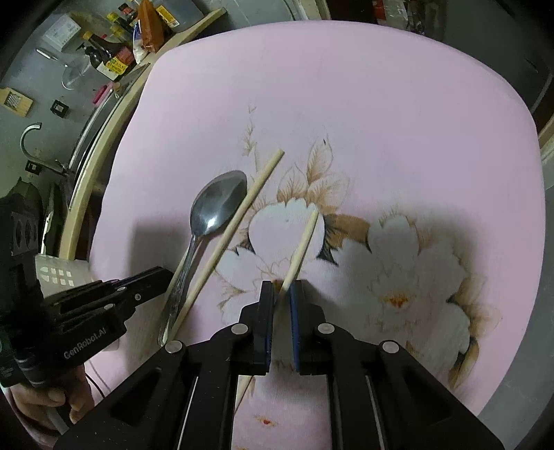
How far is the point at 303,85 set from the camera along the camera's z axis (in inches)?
5.51

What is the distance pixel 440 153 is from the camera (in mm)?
97

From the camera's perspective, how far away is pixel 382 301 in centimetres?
9.9

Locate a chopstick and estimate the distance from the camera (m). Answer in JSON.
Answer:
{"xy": [303, 244], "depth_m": 0.122}

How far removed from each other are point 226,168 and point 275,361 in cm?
13.8

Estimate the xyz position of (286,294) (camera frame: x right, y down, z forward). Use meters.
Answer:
(0.005, 0.035, 0.118)

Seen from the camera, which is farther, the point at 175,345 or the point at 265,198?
the point at 265,198

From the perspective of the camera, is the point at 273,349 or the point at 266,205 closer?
the point at 273,349

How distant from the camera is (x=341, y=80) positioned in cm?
12.8

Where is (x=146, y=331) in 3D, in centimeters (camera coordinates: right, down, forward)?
(-11.8, 8.8, 14.9)

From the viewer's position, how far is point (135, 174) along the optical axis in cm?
20.1

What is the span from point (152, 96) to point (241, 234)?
0.242 m

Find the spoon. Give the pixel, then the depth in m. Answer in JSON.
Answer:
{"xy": [216, 204], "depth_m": 0.144}

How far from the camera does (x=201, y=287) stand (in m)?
0.139

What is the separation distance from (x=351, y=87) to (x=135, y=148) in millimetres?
252

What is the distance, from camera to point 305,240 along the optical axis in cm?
12.2

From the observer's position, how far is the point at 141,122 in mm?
210

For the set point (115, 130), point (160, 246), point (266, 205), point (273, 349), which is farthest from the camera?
point (115, 130)

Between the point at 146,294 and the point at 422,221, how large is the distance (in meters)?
0.186
